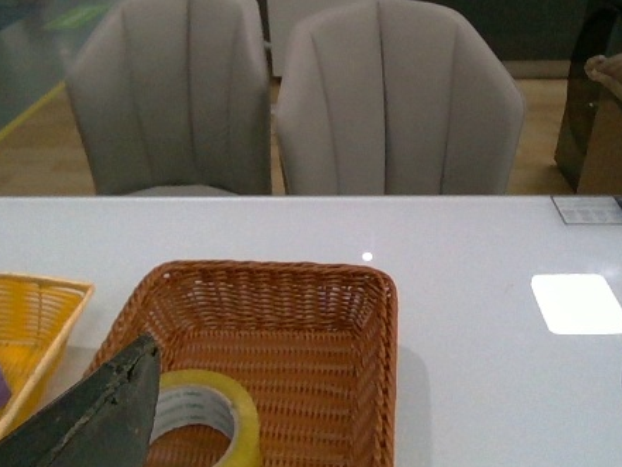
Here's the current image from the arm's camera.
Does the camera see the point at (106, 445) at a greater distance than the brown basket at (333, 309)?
No
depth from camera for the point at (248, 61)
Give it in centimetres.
Roughly 110.0 cm.
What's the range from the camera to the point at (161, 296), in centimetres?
It's 54.7 cm away.
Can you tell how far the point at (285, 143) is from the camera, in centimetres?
97.4 cm.
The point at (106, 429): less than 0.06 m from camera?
No
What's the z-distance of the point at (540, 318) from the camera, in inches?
Depth: 23.3 in.
